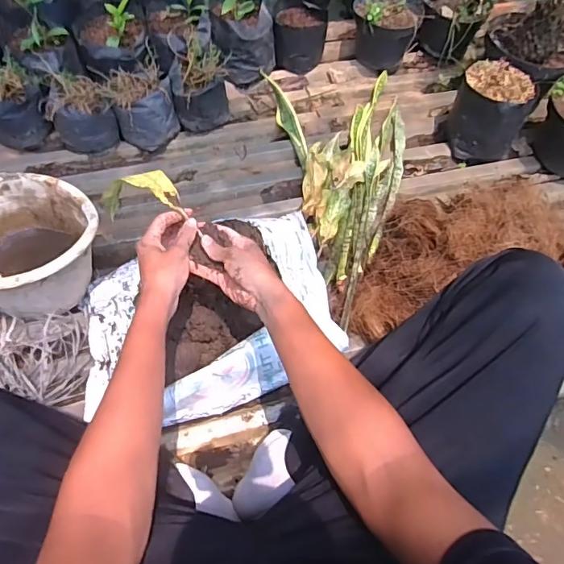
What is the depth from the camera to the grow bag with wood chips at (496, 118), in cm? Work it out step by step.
Edge pixels: (491, 59), (491, 162)
Actual span across the line of sight: about 23.1 cm
Span in pixels = 162 - 59 = 103 px
Focal length: about 470 px
Depth = focal length * actual span / span in pixels = 470 * 23.1 / 103 = 105.4 cm
